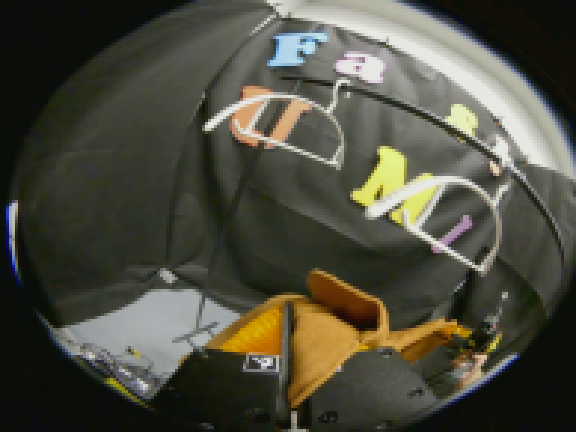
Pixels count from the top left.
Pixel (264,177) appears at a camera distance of 76.8 cm.
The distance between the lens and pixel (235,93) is 66.1 cm.
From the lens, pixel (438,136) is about 56.7 cm away.
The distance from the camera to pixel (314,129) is 69.0 cm.
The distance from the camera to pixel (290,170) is 74.0 cm.
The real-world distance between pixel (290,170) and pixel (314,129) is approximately 21.3 cm.
